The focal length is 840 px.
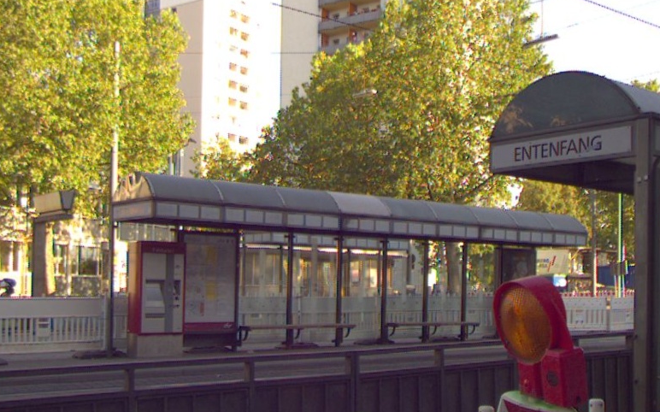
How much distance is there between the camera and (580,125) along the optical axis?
23.9 feet

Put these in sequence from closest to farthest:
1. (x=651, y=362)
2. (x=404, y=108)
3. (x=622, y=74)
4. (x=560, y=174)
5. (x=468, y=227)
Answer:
1. (x=651, y=362)
2. (x=622, y=74)
3. (x=560, y=174)
4. (x=468, y=227)
5. (x=404, y=108)

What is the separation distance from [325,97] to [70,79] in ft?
76.4

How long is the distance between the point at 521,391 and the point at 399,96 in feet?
125

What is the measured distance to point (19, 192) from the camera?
49758 mm

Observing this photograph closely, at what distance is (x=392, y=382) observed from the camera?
5107mm

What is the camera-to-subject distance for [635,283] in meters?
6.77

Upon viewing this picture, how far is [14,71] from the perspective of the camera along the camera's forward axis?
101ft

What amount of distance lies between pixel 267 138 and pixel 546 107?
151 ft

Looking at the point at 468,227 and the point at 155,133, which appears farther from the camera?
the point at 155,133

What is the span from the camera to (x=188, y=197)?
13899 mm

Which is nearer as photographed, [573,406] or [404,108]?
[573,406]

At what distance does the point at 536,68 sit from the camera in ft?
24.7

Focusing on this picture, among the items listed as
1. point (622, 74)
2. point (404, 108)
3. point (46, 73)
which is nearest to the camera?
point (622, 74)

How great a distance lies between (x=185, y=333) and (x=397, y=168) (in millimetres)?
29406

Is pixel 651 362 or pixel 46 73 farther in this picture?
pixel 46 73

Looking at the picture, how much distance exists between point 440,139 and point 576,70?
3637cm

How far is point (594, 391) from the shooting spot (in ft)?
21.1

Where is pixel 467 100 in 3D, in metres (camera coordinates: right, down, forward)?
(8.19, -6.05, 51.59)

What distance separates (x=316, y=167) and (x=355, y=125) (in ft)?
21.4

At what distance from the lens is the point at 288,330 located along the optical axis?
17.4m

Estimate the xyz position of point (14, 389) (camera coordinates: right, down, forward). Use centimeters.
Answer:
(-400, 222, 1034)

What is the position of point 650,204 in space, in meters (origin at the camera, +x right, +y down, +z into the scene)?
(2.54, 0.00, 6.84)
